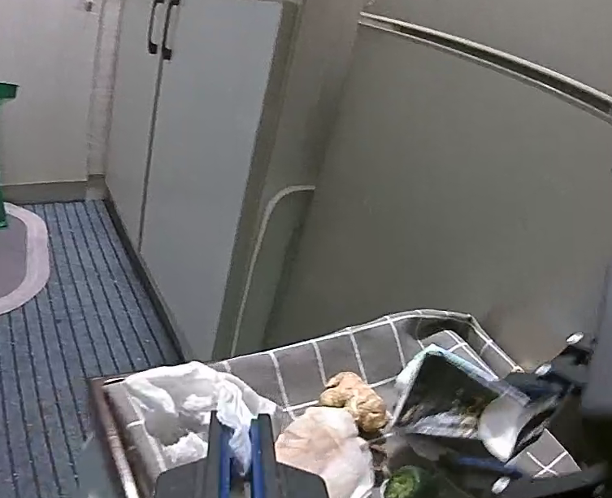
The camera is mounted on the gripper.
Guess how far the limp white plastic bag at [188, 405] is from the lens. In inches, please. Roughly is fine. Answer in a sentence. Looking through the camera, the limp white plastic bag at [188, 405] is about 9in away.
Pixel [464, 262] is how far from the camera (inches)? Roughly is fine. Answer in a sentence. As far as I can tell, pixel [464, 262] is 18in from the camera.
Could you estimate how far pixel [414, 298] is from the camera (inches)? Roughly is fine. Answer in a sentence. Pixel [414, 298] appears at a camera distance of 20in.
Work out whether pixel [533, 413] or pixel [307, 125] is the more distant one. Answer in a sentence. Ranking pixel [533, 413] and pixel [307, 125] by depth, the farther comes out as pixel [307, 125].
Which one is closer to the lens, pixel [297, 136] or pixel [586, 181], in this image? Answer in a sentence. Weighing pixel [297, 136] against pixel [586, 181] for camera distance, the nearer is pixel [586, 181].
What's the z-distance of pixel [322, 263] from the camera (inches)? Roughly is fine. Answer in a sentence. As far as I can tell, pixel [322, 263] is 26in from the camera.
